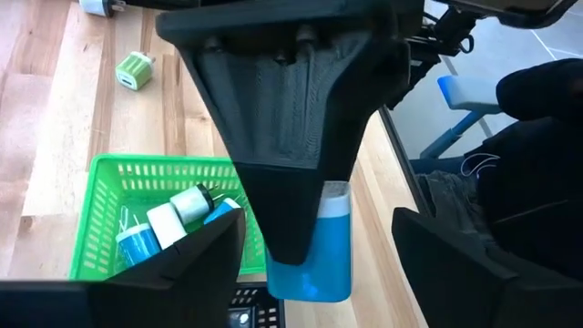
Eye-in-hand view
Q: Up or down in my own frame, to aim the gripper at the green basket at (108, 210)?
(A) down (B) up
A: (A) down
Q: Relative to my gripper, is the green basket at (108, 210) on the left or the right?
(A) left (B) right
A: (A) left
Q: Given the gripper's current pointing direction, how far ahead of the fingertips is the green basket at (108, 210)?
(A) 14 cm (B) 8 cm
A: (A) 14 cm
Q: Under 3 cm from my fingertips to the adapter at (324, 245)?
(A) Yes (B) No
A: (A) Yes
